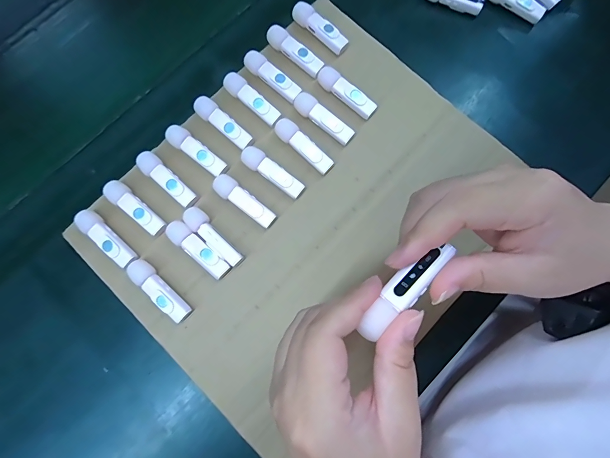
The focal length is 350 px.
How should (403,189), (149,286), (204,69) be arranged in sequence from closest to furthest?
(149,286) < (403,189) < (204,69)

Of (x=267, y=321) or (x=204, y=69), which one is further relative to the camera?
(x=204, y=69)

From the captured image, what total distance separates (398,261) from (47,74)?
34.01 inches

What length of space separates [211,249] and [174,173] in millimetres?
81

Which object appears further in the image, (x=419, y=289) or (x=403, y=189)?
(x=403, y=189)

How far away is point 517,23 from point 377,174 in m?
0.25

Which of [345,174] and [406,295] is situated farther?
[345,174]

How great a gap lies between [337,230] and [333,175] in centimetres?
5.2

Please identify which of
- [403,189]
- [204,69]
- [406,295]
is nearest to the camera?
[406,295]

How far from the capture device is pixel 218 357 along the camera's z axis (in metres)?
0.30

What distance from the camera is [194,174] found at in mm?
326

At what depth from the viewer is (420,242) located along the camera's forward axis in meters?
0.17

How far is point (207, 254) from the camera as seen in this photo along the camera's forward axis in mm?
305

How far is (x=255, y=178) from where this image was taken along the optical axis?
0.33 metres

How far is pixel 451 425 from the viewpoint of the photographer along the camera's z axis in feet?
0.81

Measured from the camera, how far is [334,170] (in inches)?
13.04

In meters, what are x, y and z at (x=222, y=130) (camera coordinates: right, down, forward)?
(-0.078, -0.092, 0.329)

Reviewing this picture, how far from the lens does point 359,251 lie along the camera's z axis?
32.1 cm

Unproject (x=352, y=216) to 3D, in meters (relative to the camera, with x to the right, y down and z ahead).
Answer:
(0.044, -0.012, 0.327)

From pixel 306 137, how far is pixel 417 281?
19.2 centimetres

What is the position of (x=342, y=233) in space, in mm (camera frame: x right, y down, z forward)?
(34, 4, 324)

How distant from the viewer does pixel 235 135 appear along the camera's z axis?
32.7 cm

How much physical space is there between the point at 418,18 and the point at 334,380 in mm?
407
